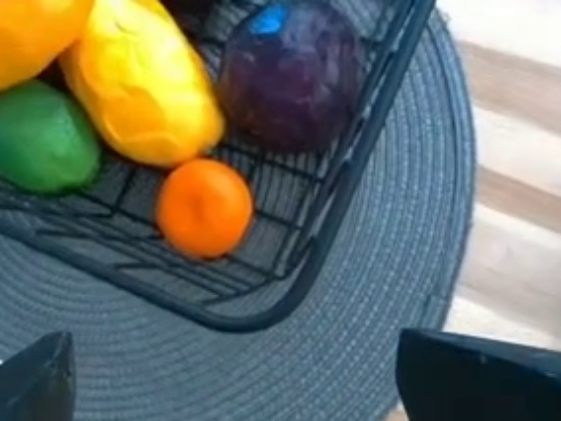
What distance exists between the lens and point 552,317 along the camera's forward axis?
0.990 ft

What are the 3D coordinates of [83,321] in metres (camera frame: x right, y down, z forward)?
(-0.098, 0.055, 0.309)

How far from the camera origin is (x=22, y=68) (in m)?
0.27

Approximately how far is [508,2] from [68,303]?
0.868ft

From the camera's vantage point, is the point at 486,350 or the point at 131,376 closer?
the point at 486,350

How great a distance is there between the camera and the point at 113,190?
0.33 meters

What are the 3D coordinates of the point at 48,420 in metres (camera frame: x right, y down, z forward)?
(-0.032, 0.029, 0.083)

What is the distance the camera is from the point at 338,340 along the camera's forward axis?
0.30m

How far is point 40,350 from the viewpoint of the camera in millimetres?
90

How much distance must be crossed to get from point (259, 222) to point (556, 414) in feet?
0.81

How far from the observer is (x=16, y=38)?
0.26 m

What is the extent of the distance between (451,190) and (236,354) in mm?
127

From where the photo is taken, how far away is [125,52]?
281 millimetres

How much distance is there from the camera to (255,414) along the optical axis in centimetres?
29.4

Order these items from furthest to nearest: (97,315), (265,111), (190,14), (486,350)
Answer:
(190,14), (97,315), (265,111), (486,350)

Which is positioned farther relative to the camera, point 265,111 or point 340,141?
point 340,141

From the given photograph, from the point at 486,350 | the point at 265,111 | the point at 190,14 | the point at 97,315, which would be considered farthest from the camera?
the point at 190,14

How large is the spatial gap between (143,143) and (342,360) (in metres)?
0.14

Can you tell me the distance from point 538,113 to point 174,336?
0.661 feet

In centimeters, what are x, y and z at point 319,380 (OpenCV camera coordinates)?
(1.7, 7.8, 29.7)

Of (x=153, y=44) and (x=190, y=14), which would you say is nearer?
(x=153, y=44)

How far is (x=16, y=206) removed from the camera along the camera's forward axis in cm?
32.3

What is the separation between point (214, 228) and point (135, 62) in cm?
8.1
